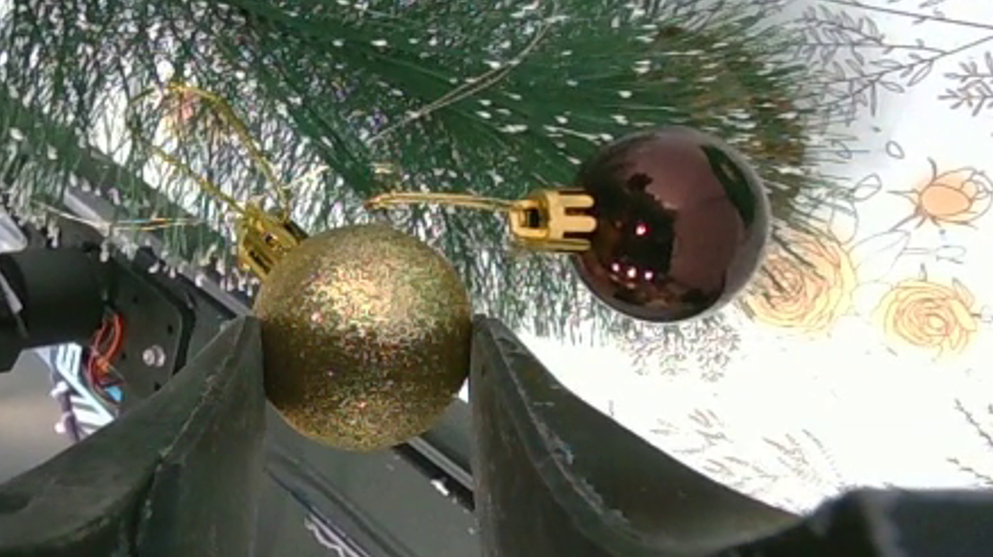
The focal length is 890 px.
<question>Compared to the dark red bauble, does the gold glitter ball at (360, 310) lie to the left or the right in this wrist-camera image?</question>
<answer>left</answer>
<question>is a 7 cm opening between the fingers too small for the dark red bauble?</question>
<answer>no</answer>
